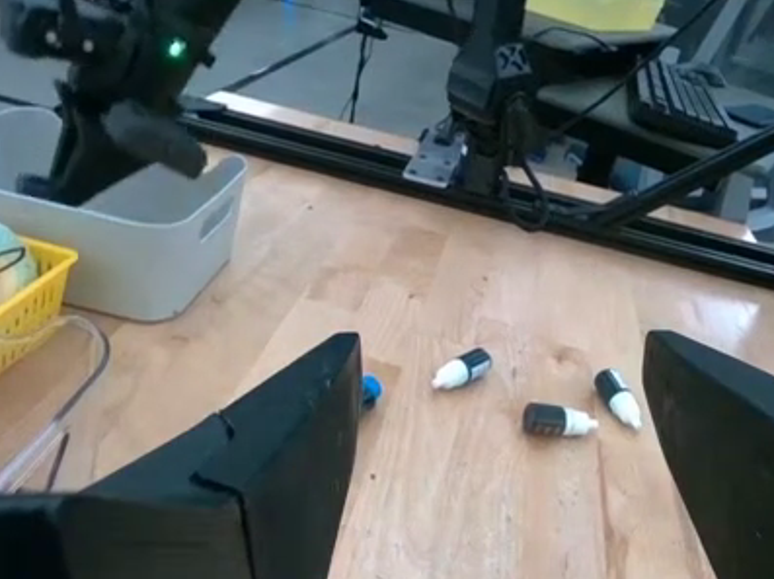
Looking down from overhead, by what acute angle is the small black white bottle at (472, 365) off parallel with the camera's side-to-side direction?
36°
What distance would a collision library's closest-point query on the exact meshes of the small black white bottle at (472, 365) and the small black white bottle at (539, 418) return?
4 cm
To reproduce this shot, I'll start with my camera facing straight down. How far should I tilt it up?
56°
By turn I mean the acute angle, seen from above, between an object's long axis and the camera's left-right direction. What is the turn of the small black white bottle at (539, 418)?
1°
